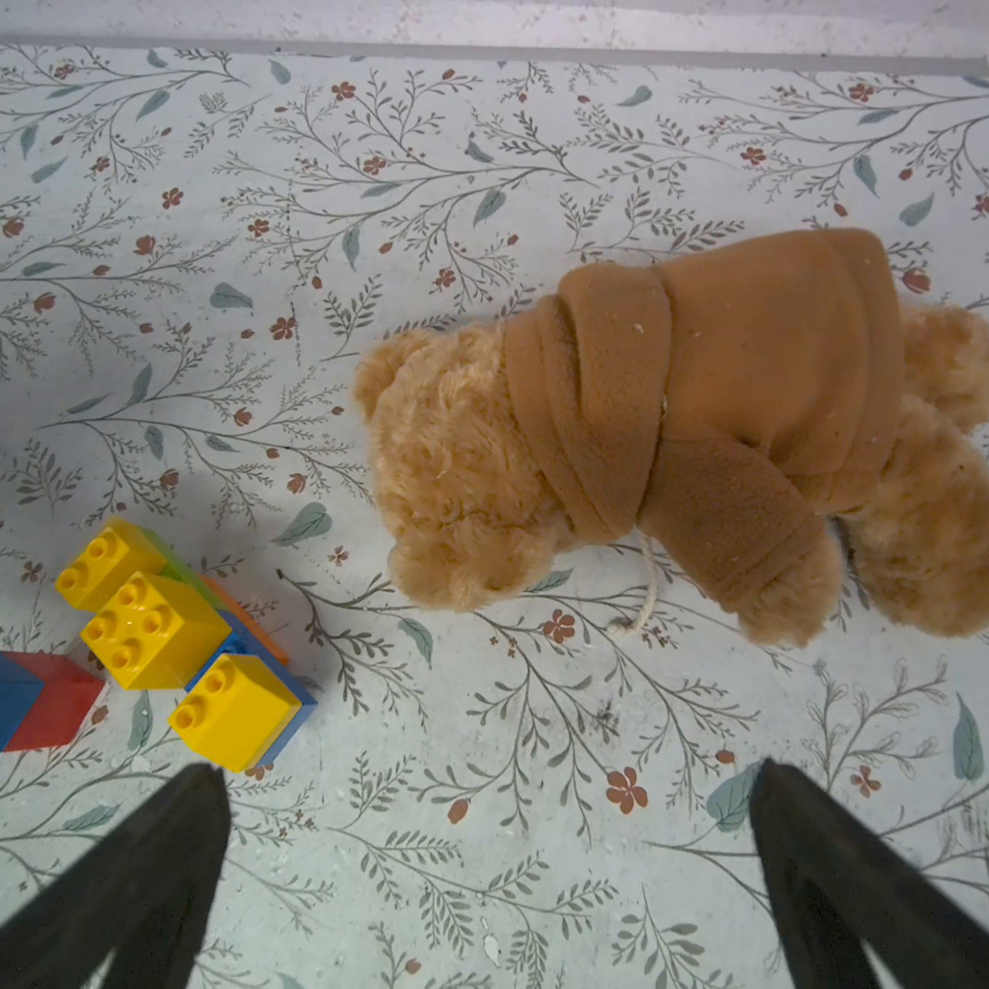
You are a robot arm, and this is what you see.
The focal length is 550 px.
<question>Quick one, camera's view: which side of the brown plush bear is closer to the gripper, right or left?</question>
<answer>Left</answer>
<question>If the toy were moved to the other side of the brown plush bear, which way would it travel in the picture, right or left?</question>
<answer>Right</answer>
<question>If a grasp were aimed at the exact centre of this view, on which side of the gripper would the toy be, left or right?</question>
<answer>Left</answer>
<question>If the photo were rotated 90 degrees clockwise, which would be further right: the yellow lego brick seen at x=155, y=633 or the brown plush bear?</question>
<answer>The brown plush bear</answer>
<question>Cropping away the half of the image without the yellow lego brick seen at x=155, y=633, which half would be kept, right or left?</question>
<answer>Left</answer>
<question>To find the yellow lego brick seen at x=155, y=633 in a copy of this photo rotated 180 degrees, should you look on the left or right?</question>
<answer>Right</answer>
